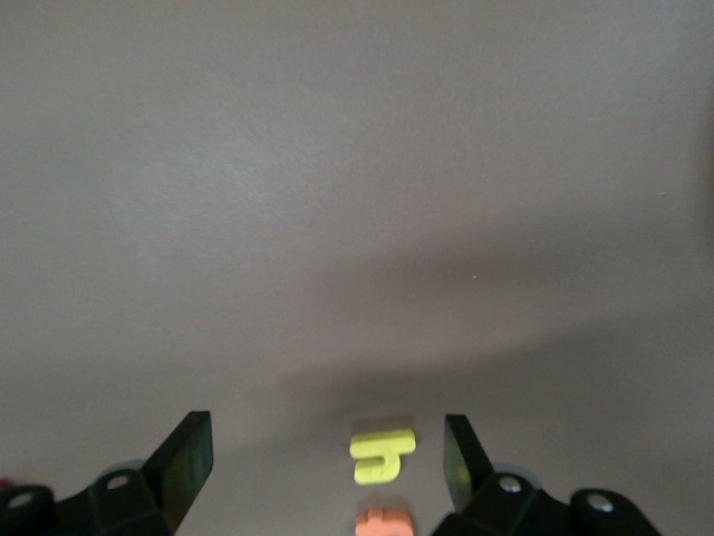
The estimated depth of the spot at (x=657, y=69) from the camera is 0.195m.
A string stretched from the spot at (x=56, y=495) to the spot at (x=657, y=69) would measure 0.382m.
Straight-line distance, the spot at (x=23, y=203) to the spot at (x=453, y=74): 0.228m.
